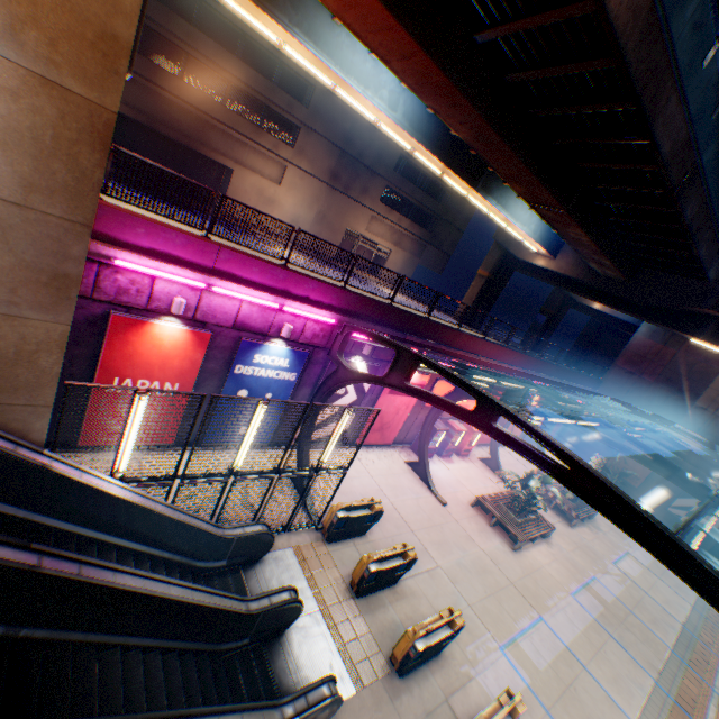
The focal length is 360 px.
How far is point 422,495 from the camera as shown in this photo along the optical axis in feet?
54.5

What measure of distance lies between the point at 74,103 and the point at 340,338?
9.12 meters

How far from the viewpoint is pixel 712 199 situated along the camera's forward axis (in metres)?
15.2

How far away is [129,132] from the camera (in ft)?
81.1

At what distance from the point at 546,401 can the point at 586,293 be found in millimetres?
8541

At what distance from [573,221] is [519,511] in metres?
13.8

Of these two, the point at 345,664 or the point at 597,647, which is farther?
the point at 597,647

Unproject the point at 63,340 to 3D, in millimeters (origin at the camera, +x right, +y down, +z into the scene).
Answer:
(-4484, -281, 5445)

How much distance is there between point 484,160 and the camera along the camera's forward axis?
14.6 m

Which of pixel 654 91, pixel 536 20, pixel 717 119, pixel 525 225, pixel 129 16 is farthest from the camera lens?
pixel 525 225

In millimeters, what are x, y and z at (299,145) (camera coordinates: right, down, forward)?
(-4830, -17199, 28891)

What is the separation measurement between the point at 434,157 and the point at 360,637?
759 inches

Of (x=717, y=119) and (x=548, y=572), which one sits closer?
(x=717, y=119)

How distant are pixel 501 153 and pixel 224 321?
11580 mm

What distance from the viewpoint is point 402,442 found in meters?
20.0

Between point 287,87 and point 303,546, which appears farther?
point 287,87

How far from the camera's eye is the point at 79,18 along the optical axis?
13.1 feet

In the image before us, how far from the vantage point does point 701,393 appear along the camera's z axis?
27500mm

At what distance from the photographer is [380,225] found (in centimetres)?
3681

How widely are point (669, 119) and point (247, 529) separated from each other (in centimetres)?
1699

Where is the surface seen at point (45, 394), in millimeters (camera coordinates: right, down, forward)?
(-4964, 559, 5684)

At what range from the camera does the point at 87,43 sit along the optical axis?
4.11 metres

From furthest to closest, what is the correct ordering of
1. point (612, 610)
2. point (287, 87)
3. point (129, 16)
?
point (287, 87), point (612, 610), point (129, 16)
